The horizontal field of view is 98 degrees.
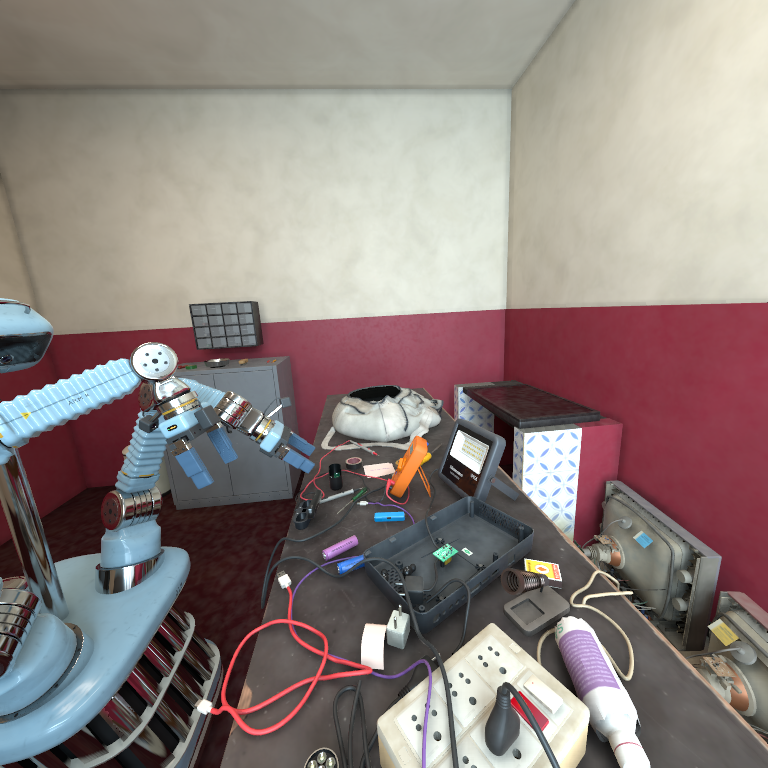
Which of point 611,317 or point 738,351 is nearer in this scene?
point 738,351

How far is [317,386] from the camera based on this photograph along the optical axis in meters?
2.508

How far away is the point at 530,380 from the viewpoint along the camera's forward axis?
2237 mm

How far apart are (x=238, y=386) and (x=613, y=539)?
2017mm

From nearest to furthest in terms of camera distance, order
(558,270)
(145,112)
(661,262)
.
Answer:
1. (661,262)
2. (558,270)
3. (145,112)

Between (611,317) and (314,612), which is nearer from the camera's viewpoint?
(314,612)

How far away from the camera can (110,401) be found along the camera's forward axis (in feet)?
1.787

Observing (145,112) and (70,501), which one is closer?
(145,112)

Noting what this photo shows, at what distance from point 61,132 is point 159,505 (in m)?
2.546

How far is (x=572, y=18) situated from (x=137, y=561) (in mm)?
2888

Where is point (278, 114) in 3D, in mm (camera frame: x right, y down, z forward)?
(-680, -1738, 2123)

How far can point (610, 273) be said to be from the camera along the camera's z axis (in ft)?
4.927

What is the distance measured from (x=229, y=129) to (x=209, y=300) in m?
1.092

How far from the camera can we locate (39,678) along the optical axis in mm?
615

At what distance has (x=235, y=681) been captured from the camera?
1.106 m

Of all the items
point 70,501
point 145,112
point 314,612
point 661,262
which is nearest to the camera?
point 314,612

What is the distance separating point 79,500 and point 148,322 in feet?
4.427

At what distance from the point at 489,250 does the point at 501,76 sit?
1028 mm

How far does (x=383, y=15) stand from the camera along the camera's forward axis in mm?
1615

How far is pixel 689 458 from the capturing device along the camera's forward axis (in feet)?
3.907

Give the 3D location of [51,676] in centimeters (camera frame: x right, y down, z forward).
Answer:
(-64.0, 56.3, 63.4)

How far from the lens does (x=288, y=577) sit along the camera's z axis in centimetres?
54.1

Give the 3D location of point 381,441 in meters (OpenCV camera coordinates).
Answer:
(-0.008, 0.189, 1.083)
